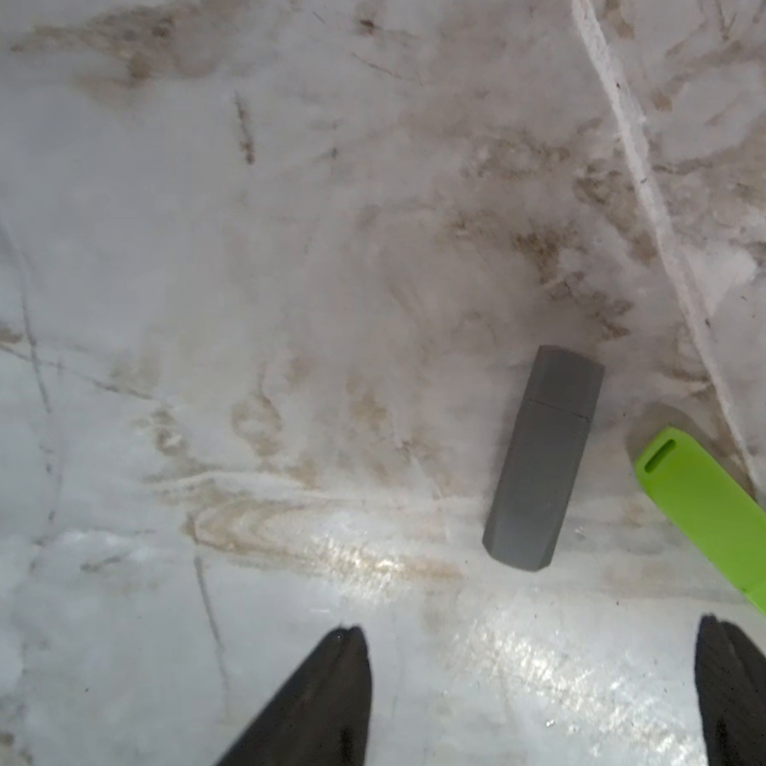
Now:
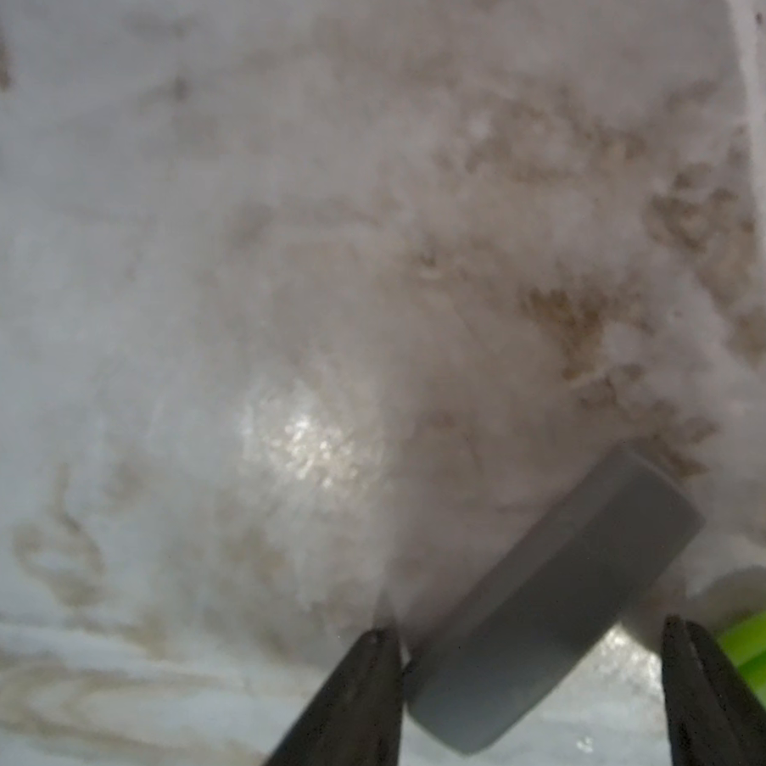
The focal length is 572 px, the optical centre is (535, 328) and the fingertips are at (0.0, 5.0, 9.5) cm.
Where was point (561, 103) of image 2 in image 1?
[523, 138]
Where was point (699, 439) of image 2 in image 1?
[622, 313]
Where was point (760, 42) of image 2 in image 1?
[621, 96]
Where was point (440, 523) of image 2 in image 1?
[476, 381]
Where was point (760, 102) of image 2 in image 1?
[626, 125]
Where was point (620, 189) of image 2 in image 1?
[559, 176]
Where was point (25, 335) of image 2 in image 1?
[248, 289]
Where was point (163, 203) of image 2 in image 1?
[324, 210]
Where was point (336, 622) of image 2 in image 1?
[417, 453]
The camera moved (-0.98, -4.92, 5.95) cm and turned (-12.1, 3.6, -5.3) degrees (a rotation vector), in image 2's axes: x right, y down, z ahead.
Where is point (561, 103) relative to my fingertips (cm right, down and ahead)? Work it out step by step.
Match in image 1: (523, 138)
Lens distortion: small, but non-square pixels can throw off triangulation
Estimated depth ~ 7.7 cm
Right of the camera ~ 0.3 cm
Down from the camera ~ -2.8 cm
Offset = (right, down, depth) - fingertips = (0.3, -2.8, 7.7) - (0.0, 5.0, 9.5) = (0.3, -7.8, -1.8) cm
Between the fingers? no
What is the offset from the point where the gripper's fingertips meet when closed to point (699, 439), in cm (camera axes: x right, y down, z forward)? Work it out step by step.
Match in image 1: (622, 313)
Lens distortion: small
Without the rotation = (622, 313) rotated by (12.1, -3.6, 5.3) degrees = (594, 197)
Disparity in y = 197 - 439 = -242 px
Pixels from centre = 197 - 328 = -131 px
Depth = (focal length * move down - pixels from centre * move ahead) / disparity = (572 * (-4.92) - (-131) * 5.95) / (-242) = (-2814.24 - (-779.45)) / (-242) = -2034.79 / (-242) = 8.4 cm
Right of the camera = (x - centre x) * depth / focal length = (699 - 535) * 8.4 / 572 = 2.4 cm
Down from the camera = (y - centre y) * depth / focal length = (439 - 328) * 8.4 / 572 = 1.6 cm
Offset = (right, down, depth) - fingertips = (2.4, 1.6, 8.4) - (0.0, 5.0, 9.5) = (2.4, -3.4, -1.1) cm
Between the fingers? no
